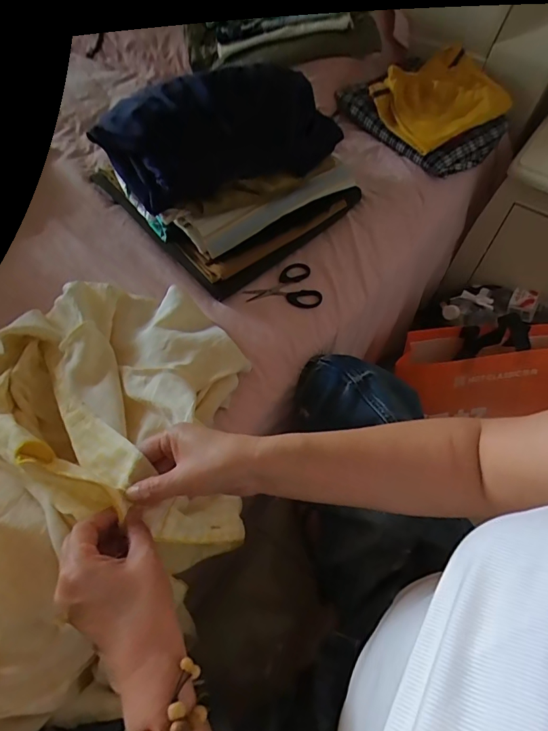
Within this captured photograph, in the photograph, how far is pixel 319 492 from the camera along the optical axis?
1.151ft

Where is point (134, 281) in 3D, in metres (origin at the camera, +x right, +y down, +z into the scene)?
(-0.178, -0.107, 0.547)

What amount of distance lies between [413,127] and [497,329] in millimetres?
379

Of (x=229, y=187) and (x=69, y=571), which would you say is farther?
(x=229, y=187)

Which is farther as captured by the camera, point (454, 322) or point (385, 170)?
point (454, 322)

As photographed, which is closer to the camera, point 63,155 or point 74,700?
point 74,700

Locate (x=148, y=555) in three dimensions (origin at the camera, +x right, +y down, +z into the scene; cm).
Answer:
(-9.0, 13.7, 30.7)

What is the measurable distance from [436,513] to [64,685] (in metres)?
0.34

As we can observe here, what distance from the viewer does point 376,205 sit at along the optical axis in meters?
0.72

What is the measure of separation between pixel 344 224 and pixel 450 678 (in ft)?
1.93

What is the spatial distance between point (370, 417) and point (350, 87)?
55.8 cm

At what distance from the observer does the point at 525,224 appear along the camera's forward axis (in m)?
0.94

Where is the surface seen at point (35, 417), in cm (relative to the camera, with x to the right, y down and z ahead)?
(-24.2, 5.3, 43.3)

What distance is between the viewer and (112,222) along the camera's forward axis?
1.907 feet

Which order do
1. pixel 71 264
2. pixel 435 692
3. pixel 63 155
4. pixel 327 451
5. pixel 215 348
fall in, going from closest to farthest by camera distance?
pixel 435 692, pixel 327 451, pixel 215 348, pixel 71 264, pixel 63 155

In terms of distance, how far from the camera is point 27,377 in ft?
1.46

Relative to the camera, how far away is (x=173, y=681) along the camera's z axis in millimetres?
254

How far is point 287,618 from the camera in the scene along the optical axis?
931 millimetres

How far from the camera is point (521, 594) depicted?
0.617ft

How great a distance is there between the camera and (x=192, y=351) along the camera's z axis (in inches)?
17.93

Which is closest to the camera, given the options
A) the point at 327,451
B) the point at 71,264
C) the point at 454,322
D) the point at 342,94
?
the point at 327,451

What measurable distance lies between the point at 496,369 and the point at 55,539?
0.66 meters

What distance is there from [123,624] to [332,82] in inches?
30.88
